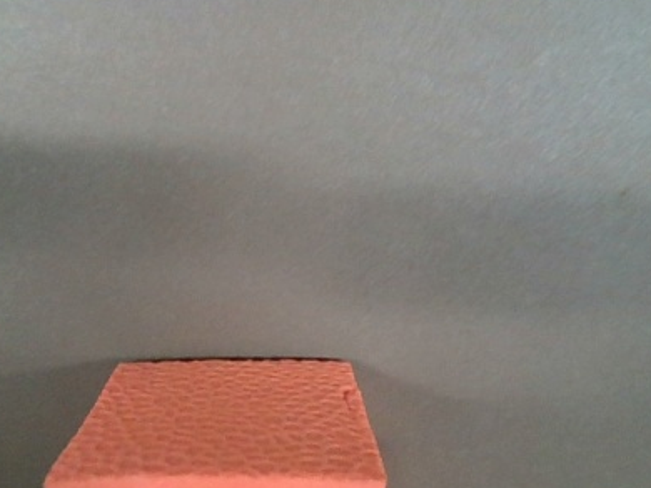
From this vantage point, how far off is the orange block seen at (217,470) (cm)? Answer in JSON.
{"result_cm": 11.4}
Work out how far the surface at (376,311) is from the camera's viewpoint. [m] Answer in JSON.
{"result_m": 0.172}
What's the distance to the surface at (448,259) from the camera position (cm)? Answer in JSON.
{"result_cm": 17.1}
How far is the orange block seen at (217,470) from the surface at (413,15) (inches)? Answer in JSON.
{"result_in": 4.5}
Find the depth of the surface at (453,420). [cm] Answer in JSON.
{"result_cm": 17.8}
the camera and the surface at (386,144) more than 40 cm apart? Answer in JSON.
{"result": false}
